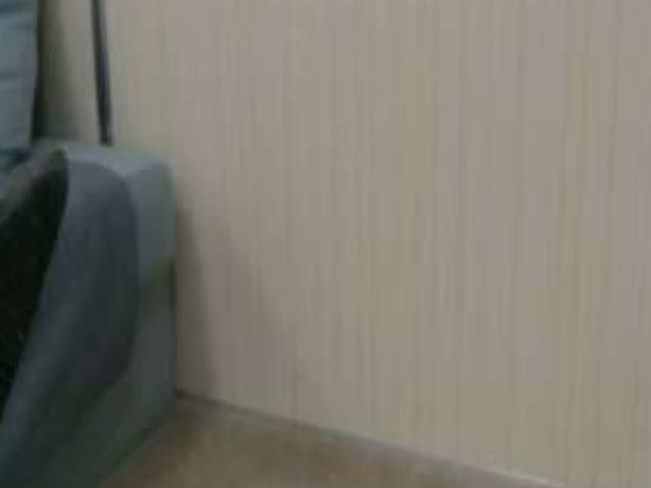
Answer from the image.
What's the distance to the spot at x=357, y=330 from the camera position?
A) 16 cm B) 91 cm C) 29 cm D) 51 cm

B)

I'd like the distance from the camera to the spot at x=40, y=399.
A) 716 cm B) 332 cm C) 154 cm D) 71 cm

D)

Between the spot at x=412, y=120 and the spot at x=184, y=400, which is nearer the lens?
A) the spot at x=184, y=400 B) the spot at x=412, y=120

B)

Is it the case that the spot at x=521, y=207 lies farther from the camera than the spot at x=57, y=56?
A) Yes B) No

B)

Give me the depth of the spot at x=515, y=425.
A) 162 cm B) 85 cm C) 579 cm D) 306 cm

B)

